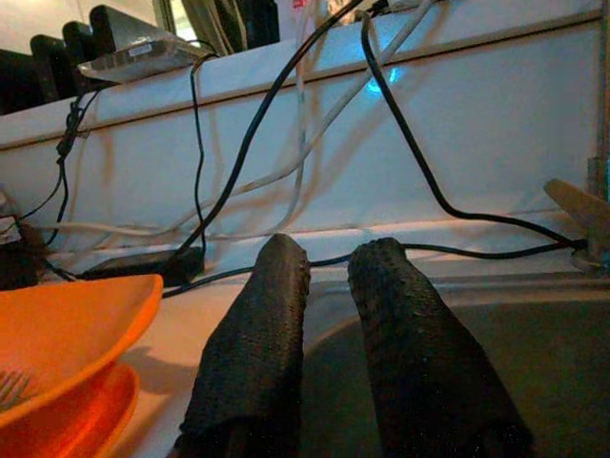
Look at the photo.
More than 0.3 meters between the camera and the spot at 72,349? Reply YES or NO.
NO
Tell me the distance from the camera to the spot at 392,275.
approximately 0.082 meters
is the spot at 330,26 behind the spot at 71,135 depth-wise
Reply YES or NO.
NO
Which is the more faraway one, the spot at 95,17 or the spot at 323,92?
the spot at 95,17
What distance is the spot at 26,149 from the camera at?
approximately 0.523 meters
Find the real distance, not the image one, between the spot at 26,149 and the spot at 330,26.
approximately 0.450 meters
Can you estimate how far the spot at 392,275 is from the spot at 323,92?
approximately 0.328 meters
